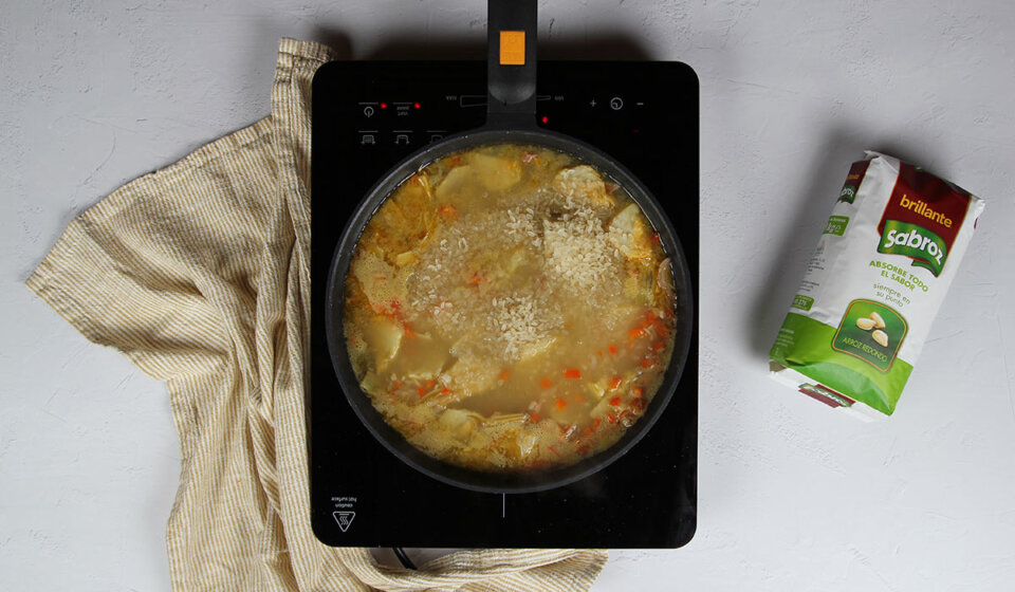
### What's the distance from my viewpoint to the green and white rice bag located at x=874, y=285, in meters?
0.691 meters

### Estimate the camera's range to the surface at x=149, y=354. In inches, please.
29.5 inches

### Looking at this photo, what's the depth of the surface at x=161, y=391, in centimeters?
77.2 centimeters

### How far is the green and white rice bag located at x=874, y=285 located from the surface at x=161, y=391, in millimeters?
536 millimeters

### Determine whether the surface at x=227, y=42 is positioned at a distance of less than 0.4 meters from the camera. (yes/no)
no

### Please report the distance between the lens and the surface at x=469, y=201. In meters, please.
0.669 meters

